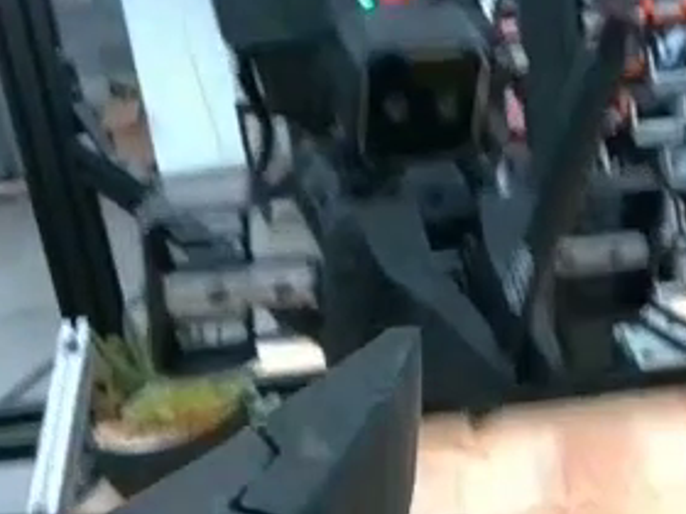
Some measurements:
Please determine how far apart the surface at <297, 307> and the surface at <486, 338> are.
Options: 8 centimeters | 18 centimeters | 12 centimeters
-> 8 centimeters
From the camera, how far is the surface at <483, 449>?
Options: 54 centimeters | 84 centimeters | 34 centimeters | 132 centimeters
-> 54 centimeters
Work out how far the surface at <180, 101> is from the camera's viewpoint.
Options: 279 centimeters | 862 centimeters | 1514 centimeters | 490 centimeters
-> 490 centimeters
what's the real distance the surface at <180, 101> to the surface at <662, 336>
Options: 319 centimeters | 459 centimeters | 660 centimeters
-> 459 centimeters
Which object, the surface at <662, 336> or the surface at <297, 307>, has more distance to the camera?
Options: the surface at <297, 307> | the surface at <662, 336>
-> the surface at <662, 336>
Which object, the surface at <486, 338> or the surface at <13, 446>, has more distance to the camera?
Options: the surface at <13, 446> | the surface at <486, 338>
-> the surface at <13, 446>
Please tell me the depth of the surface at <155, 55> as seen from the camera.
Options: 272 centimeters | 487 centimeters | 152 centimeters
-> 487 centimeters
